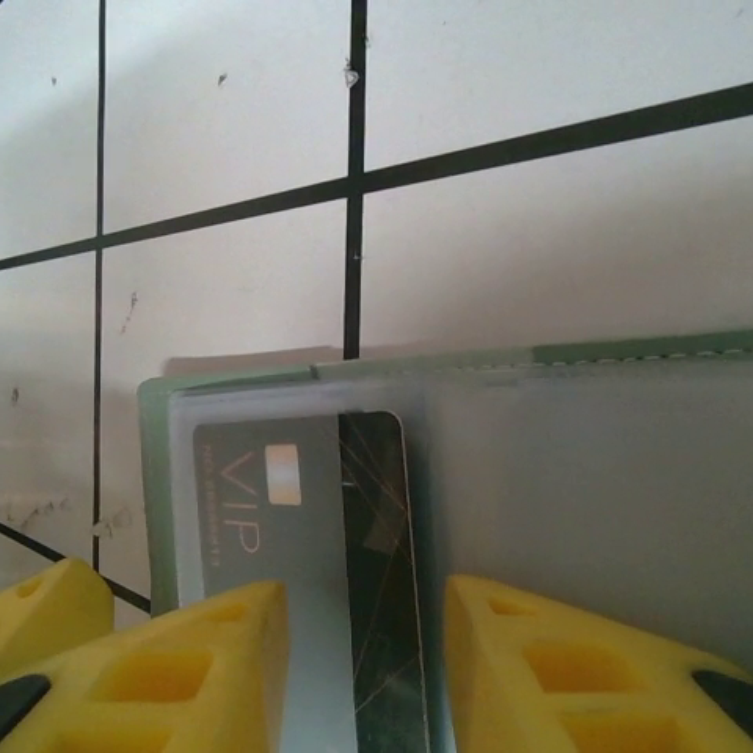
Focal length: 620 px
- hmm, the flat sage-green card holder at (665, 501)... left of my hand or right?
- Right
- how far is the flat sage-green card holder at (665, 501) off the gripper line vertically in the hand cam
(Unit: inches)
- Up 0.9 inches
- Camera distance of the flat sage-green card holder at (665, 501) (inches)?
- Approx. 3.2 inches
